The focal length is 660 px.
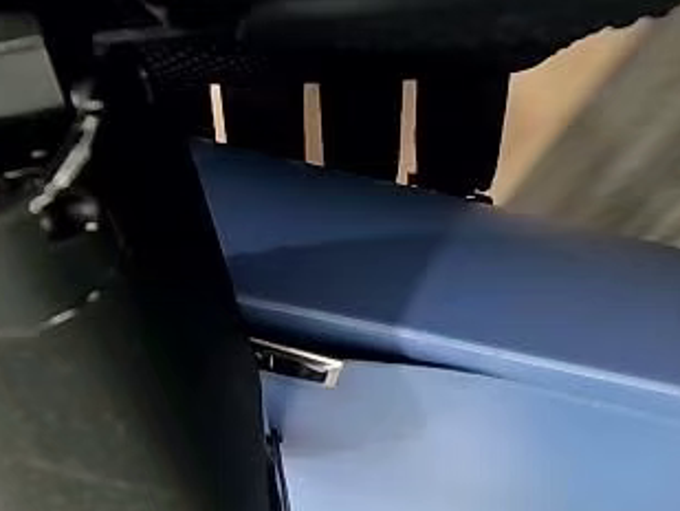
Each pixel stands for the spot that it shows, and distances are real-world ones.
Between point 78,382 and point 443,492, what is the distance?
7.4 centimetres

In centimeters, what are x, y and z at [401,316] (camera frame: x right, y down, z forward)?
(0.8, 0.9, 9.4)

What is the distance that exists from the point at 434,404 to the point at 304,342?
0.022 meters

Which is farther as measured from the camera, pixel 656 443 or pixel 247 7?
pixel 656 443

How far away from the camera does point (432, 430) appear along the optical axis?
104 mm

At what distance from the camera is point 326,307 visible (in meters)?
0.093

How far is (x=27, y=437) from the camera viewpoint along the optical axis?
63 mm

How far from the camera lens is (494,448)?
0.105 m

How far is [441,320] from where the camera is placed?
9.5cm

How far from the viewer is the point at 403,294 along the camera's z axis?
0.096 metres

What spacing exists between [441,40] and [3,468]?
61mm

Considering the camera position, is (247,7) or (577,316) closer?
(247,7)

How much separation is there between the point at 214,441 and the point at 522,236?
5.7cm

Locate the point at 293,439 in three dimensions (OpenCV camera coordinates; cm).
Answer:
(-0.7, 2.9, 10.6)

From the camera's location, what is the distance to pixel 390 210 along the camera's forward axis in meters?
0.103

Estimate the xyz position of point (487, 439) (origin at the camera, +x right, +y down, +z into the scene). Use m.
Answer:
(0.022, 0.028, 0.104)

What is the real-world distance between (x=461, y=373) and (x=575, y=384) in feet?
0.050

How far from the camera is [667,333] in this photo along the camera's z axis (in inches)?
3.87

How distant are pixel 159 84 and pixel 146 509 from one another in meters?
0.048

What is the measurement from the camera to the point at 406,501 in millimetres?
118

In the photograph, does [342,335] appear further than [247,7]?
Yes
